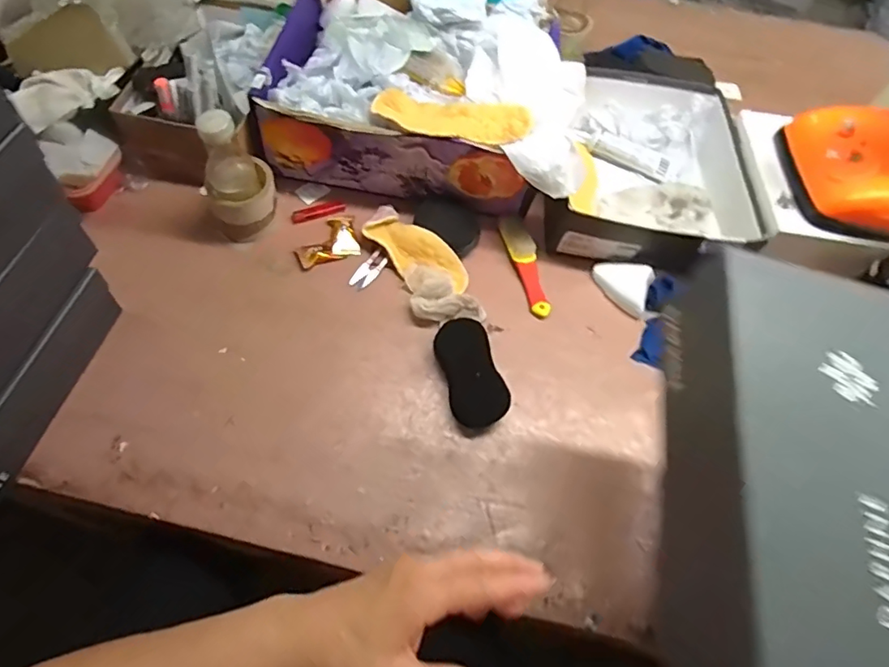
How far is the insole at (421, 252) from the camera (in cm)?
73.7
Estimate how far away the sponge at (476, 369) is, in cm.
64.7
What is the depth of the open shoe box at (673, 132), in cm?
80.3
